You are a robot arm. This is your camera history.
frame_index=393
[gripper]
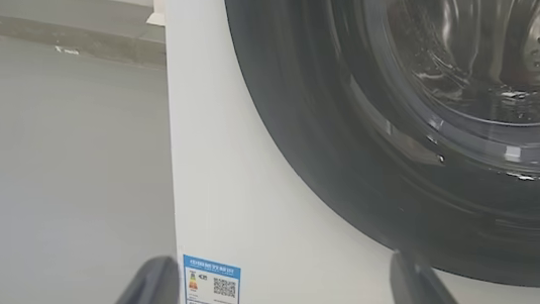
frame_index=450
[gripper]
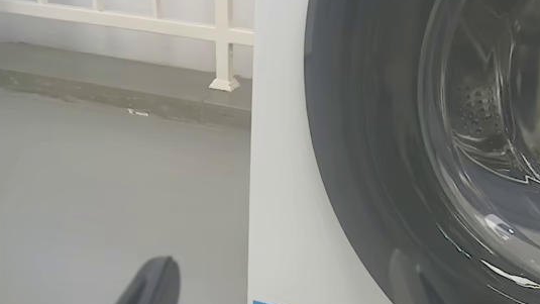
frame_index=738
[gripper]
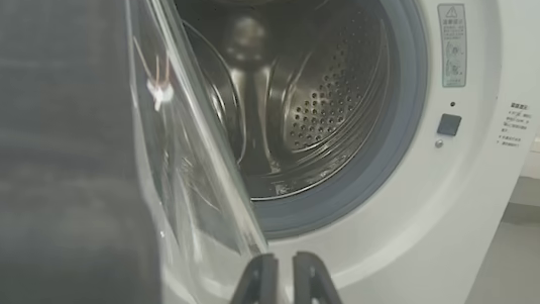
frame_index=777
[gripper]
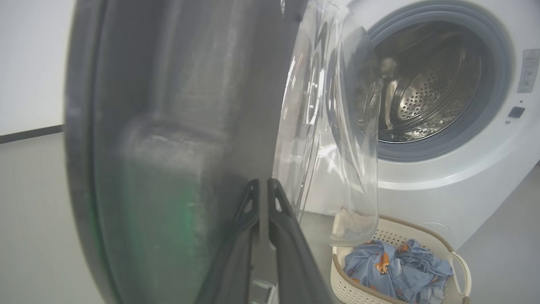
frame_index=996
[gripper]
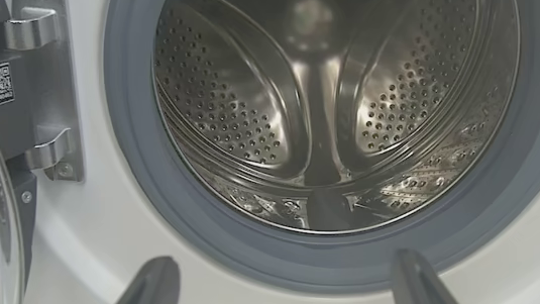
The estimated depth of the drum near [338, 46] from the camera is 23.2 in.
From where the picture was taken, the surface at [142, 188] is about 13.4 in away.
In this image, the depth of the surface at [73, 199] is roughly 13.5 in.
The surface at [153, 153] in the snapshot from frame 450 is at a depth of 45.6 in.
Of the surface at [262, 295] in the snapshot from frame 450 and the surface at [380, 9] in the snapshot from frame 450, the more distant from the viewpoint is the surface at [262, 295] in the snapshot from frame 450.
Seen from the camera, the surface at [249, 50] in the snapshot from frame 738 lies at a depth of 28.8 in.
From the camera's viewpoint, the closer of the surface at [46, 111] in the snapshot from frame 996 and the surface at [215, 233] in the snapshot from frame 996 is the surface at [46, 111] in the snapshot from frame 996.
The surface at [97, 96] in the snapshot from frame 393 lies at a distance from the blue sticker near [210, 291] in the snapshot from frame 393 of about 25.8 in.
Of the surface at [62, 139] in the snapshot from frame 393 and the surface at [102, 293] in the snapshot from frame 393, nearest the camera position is the surface at [102, 293] in the snapshot from frame 393.
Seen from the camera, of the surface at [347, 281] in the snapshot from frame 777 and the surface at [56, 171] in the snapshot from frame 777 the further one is the surface at [56, 171] in the snapshot from frame 777.
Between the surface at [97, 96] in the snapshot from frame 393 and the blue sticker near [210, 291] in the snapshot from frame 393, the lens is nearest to the blue sticker near [210, 291] in the snapshot from frame 393.
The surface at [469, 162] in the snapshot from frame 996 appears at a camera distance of 15.2 in.
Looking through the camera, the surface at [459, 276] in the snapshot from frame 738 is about 21.9 in away.
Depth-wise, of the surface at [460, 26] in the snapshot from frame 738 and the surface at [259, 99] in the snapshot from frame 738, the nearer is the surface at [460, 26] in the snapshot from frame 738.
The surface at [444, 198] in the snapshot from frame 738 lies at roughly 20.6 in from the camera.
